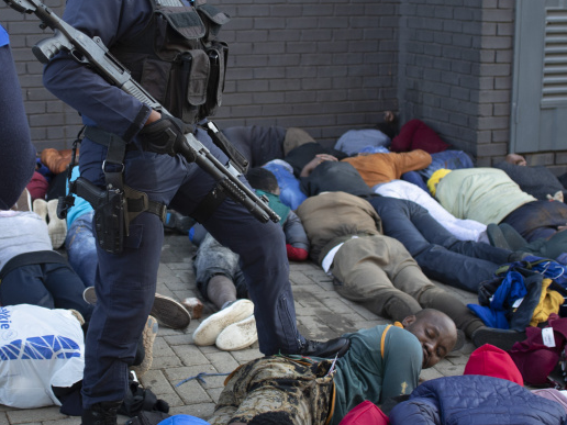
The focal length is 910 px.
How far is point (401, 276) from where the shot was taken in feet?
18.0

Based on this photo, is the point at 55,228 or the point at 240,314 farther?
the point at 55,228

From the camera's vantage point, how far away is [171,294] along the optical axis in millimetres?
5509

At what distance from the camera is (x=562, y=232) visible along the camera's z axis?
590 centimetres

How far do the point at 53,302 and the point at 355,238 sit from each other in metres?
1.88

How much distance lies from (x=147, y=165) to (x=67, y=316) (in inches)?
46.2

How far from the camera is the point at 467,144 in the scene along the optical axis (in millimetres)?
7803

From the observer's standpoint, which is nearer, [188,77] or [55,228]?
[188,77]

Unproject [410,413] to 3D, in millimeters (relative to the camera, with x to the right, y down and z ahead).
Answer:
(430, 685, 3160)

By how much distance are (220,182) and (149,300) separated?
0.55 meters

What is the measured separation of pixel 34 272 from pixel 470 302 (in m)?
2.56

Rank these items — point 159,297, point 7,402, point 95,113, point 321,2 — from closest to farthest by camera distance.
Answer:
point 95,113
point 7,402
point 159,297
point 321,2

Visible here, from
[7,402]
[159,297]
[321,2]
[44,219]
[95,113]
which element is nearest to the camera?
[95,113]

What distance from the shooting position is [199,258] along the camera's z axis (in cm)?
561

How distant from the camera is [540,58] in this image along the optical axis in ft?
25.3

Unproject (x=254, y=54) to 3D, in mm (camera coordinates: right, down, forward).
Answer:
(-267, -1432, 8244)

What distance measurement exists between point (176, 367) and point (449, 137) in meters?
4.34

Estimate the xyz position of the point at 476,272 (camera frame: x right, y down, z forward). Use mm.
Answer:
(1160, 364, 5605)

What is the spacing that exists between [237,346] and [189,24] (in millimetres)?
1869

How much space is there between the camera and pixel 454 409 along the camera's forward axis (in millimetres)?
3260

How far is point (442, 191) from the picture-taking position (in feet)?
22.7

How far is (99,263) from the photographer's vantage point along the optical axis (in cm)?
344

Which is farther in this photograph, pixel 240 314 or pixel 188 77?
pixel 240 314
